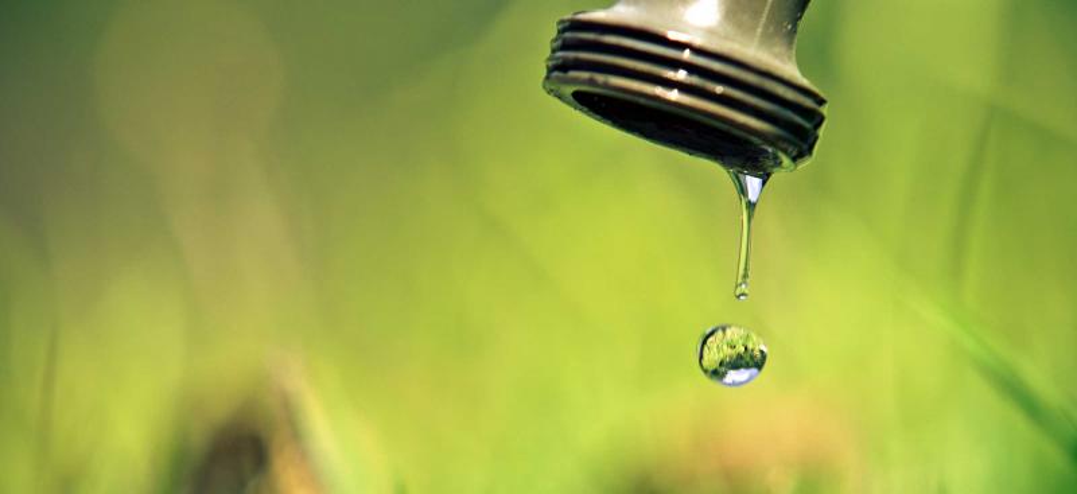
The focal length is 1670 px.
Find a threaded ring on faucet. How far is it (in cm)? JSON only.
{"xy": [683, 96], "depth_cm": 15.1}
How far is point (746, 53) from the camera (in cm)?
15.4
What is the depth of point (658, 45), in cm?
15.3
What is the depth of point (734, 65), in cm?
15.3
